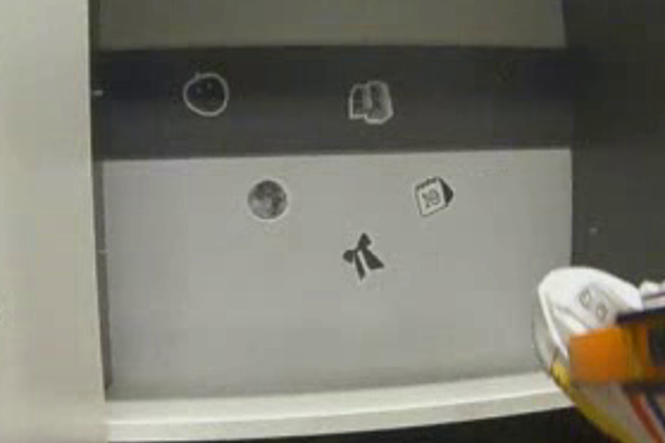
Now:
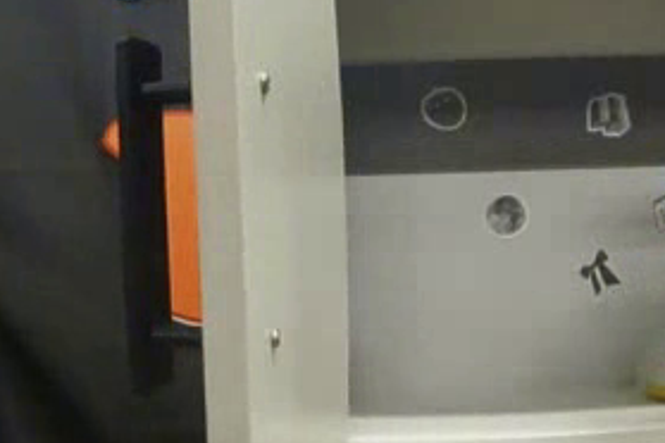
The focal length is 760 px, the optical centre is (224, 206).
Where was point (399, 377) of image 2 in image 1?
[158, 361]
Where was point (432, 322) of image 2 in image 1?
[193, 306]
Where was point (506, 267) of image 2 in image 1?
[268, 251]
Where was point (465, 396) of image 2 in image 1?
[230, 380]
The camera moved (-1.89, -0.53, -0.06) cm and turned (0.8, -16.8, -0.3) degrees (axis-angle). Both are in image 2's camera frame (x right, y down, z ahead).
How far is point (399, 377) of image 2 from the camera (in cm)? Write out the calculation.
In image 1: (158, 361)
Lens distortion: too large to triangulate
Depth ≈ 66.6 cm
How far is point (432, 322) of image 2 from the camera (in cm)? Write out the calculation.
In image 1: (193, 306)
Lens distortion: too large to triangulate
Depth ≈ 65.8 cm
